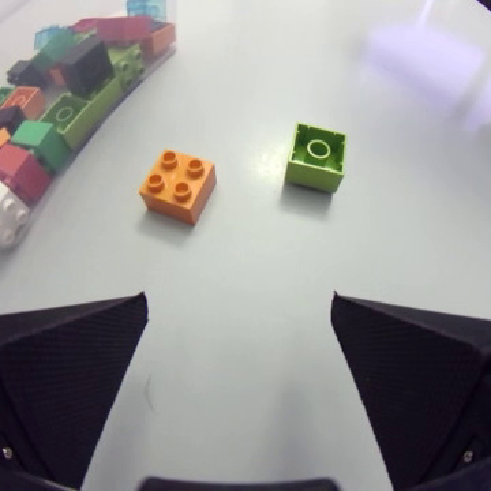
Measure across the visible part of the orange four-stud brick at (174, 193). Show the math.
Actual size ≈ 3.5 cm
Edge pixels: (166, 215), (189, 155)
Size in pixels = √((189 - 166)² + (215 - 155)²) = 64 px
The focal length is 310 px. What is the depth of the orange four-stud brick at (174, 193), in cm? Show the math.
Depth = focal length · actual size / size in pixels = 310 · 3.5 / 64 = 17.0 cm
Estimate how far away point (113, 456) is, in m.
0.115
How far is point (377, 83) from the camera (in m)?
0.229
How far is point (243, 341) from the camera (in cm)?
14.4
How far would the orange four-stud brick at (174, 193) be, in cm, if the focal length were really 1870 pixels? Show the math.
Depth = focal length · actual size / size in pixels = 1870 · 3.5 / 64 = 102.3 cm
